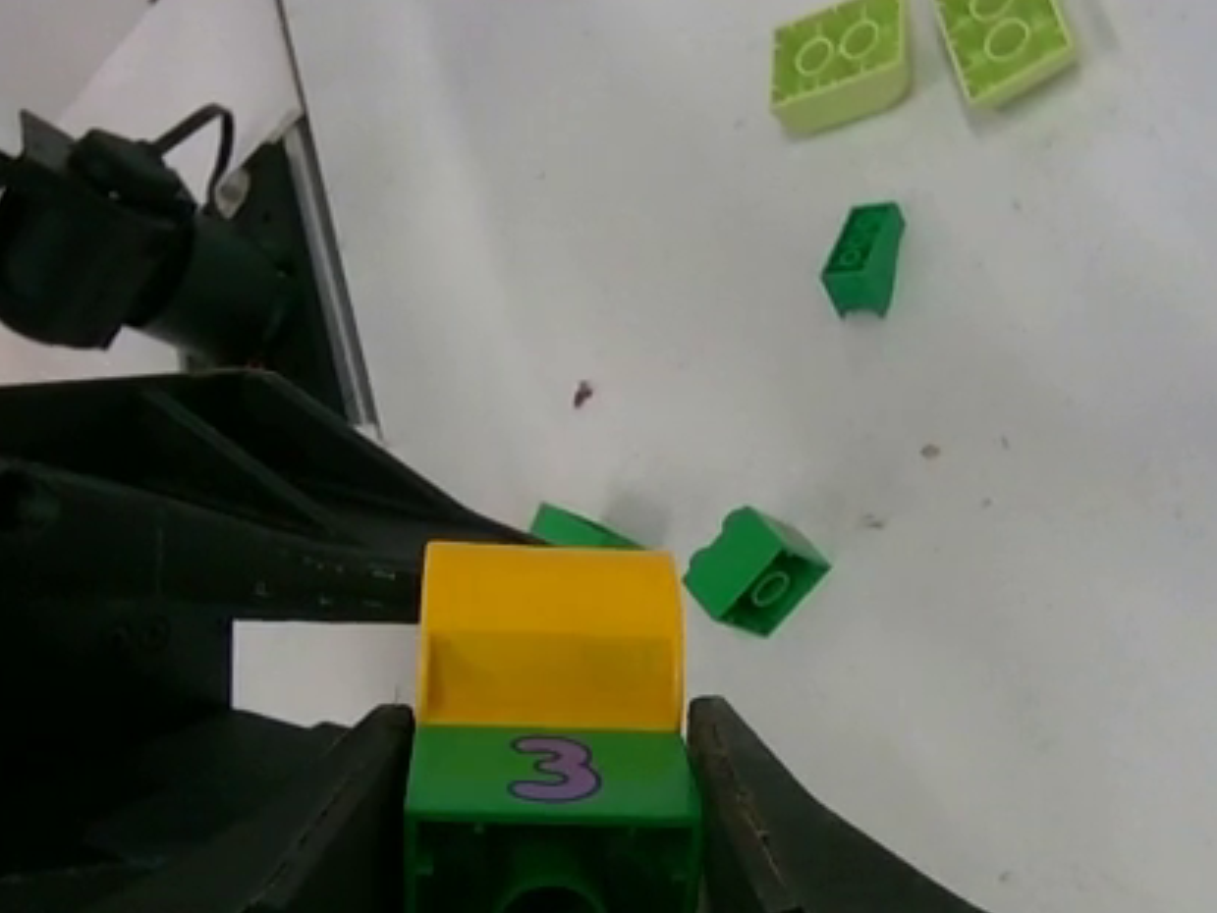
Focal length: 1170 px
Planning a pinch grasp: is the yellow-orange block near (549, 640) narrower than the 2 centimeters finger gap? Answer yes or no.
No.
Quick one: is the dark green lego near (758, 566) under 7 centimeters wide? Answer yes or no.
Yes.
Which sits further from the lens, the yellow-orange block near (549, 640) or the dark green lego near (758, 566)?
The dark green lego.
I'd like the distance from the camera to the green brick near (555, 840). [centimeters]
12.2 centimeters.
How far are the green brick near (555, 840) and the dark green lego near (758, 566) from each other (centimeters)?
22.8 centimeters.
